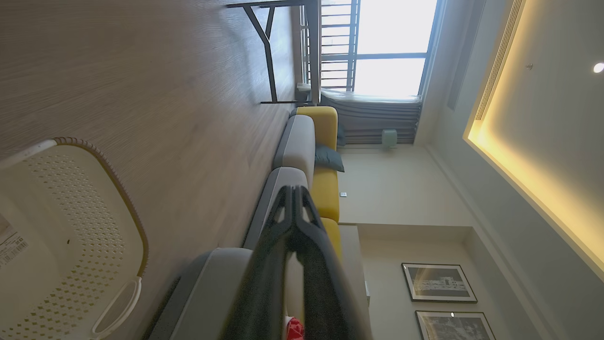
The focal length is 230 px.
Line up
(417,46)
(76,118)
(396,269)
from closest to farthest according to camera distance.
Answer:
1. (76,118)
2. (396,269)
3. (417,46)

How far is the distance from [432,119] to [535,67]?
1.841 meters

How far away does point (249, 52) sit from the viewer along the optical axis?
59.14 inches

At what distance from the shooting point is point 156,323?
69.3cm

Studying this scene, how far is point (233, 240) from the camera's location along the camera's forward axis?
4.301ft

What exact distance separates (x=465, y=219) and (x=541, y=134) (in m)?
1.236

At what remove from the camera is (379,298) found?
238.2 cm

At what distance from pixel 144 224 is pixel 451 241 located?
10.501 ft

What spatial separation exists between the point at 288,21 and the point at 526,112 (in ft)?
9.138

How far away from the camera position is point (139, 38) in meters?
0.616

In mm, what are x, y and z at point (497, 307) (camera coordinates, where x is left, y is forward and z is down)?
(-1922, 2231, 1354)

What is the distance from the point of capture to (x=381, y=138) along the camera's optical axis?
4091 millimetres

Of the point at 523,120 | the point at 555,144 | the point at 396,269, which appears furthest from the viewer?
the point at 396,269

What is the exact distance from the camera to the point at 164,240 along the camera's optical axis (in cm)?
73.8

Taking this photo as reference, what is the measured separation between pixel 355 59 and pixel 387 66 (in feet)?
1.757

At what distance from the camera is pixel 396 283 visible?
98.65 inches

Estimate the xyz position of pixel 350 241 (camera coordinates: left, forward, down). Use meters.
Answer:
(-0.519, 2.553, 0.777)

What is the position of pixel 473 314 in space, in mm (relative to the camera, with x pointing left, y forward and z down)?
(-1655, 2217, 1404)

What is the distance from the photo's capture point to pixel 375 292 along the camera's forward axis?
2435mm

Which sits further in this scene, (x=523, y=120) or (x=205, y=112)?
(x=523, y=120)

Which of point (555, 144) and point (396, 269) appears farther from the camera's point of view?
point (396, 269)

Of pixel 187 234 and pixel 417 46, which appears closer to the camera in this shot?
pixel 187 234

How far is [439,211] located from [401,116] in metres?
1.734
